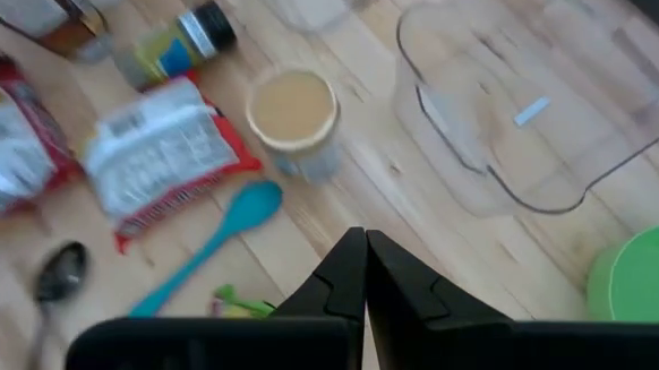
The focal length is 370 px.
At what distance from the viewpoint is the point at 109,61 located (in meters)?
0.37

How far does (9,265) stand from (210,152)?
210 mm

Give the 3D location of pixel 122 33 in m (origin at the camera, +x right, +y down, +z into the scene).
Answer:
(-0.213, -0.156, 0.376)

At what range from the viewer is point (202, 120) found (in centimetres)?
31.7

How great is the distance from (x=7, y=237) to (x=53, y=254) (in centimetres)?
5.1

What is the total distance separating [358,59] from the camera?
1.191 ft

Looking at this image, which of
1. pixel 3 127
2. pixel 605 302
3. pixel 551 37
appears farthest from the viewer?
pixel 551 37

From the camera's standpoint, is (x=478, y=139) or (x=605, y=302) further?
(x=478, y=139)

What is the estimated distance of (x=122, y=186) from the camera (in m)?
0.29

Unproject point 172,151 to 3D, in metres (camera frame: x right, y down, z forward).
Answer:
(-0.129, -0.028, 0.302)

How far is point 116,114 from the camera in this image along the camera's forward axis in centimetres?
31.6

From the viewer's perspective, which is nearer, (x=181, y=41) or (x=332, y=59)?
(x=181, y=41)

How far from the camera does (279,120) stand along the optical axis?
9.13 inches

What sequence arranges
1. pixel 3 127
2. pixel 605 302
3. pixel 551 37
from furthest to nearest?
pixel 551 37 > pixel 3 127 > pixel 605 302

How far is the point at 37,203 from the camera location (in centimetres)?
33.8

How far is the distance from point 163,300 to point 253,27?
27.3 cm

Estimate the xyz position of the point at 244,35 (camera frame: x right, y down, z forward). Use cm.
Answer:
(-8.7, -15.2, 37.2)

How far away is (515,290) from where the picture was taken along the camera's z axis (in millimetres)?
313

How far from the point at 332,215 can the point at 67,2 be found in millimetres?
303

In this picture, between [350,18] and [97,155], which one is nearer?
[97,155]

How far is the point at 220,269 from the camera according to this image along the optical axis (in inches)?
12.63

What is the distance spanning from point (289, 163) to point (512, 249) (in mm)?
211

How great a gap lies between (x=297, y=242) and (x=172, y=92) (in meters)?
0.17
